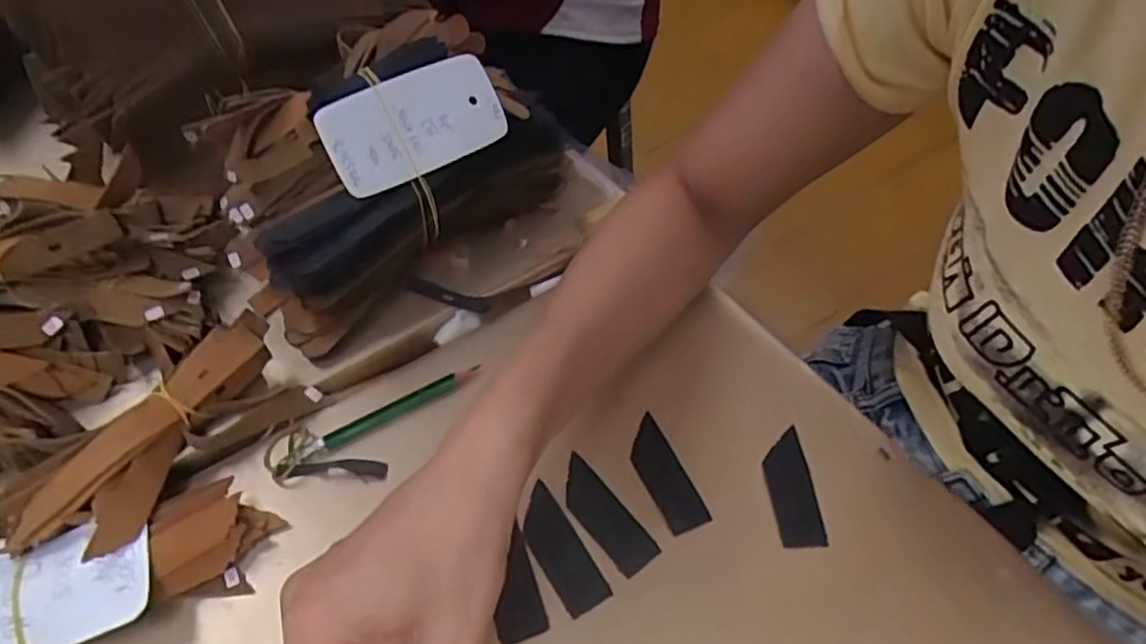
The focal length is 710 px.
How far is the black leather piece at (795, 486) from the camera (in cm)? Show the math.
Opposite edges: (786, 429), (818, 547)
True span parallel to the image plane ≈ 6.2 cm
Span in pixels = √((818 - 786)² + (547 - 429)²) = 122 px
Distance = focal length × true span / span in pixels = 710 × 6.2 / 122 = 36.1 cm
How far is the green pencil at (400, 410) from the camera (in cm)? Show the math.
Opposite edges: (323, 446), (478, 368)
True span parallel to the image plane ≈ 9.3 cm
Span in pixels = √((478 - 323)² + (446 - 368)²) = 174 px
Distance = focal length × true span / span in pixels = 710 × 9.3 / 174 = 37.9 cm
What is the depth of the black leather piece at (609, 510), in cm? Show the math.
Opposite edges: (570, 455), (655, 557)
True span parallel to the image plane ≈ 6.5 cm
Span in pixels = √((655 - 570)² + (557 - 455)²) = 133 px
Distance = focal length × true span / span in pixels = 710 × 6.5 / 133 = 34.7 cm
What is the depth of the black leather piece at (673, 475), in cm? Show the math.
Opposite edges: (640, 421), (702, 525)
True span parallel to the image plane ≈ 6.2 cm
Span in pixels = √((702 - 640)² + (525 - 421)²) = 121 px
Distance = focal length × true span / span in pixels = 710 × 6.2 / 121 = 36.4 cm
